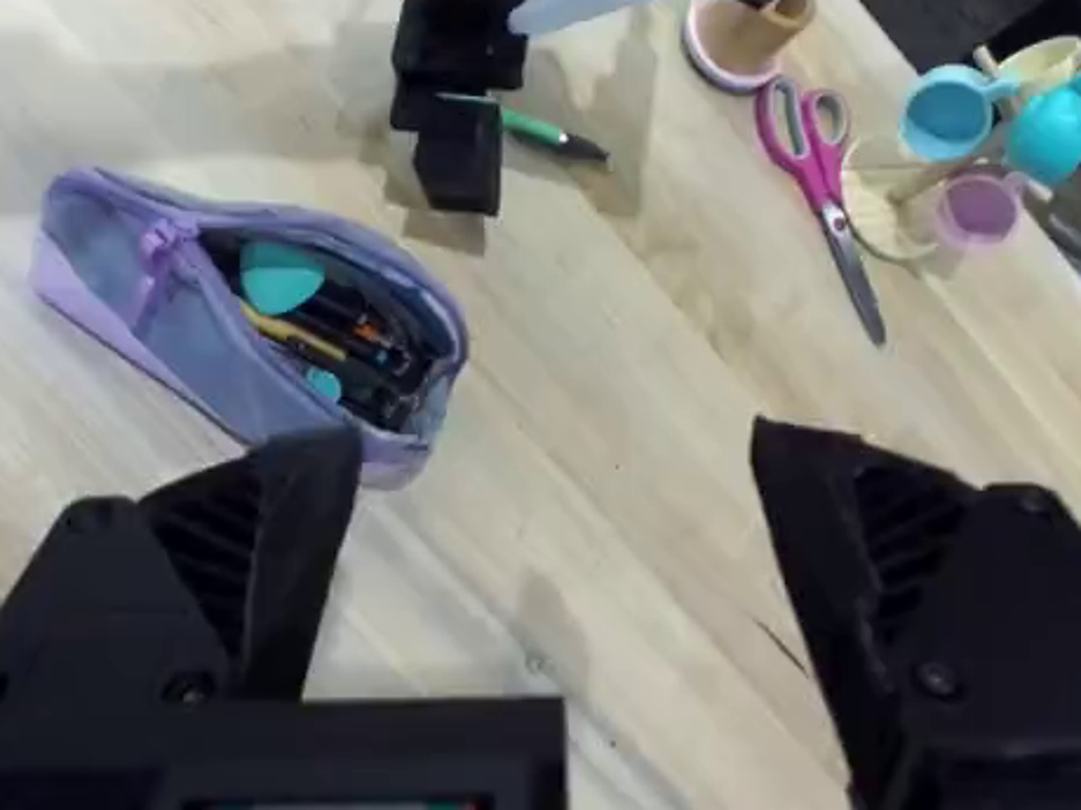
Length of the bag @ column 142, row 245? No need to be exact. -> 21 centimetres.
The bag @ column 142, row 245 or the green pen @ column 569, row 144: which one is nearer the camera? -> Going with the bag.
